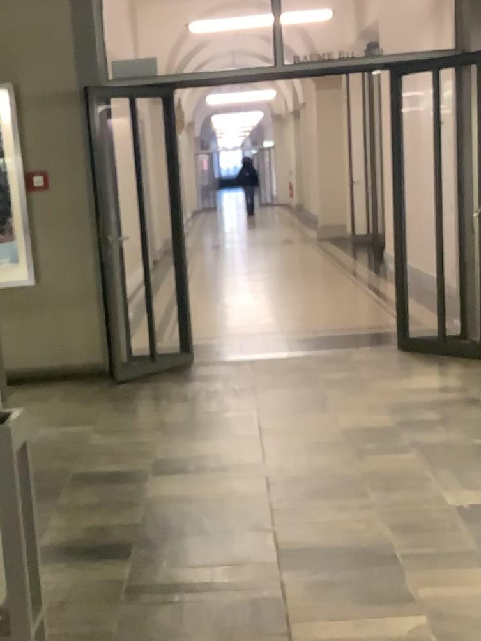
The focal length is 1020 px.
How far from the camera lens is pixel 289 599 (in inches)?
140

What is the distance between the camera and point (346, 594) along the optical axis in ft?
11.7

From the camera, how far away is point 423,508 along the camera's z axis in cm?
441

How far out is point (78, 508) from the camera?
458 centimetres
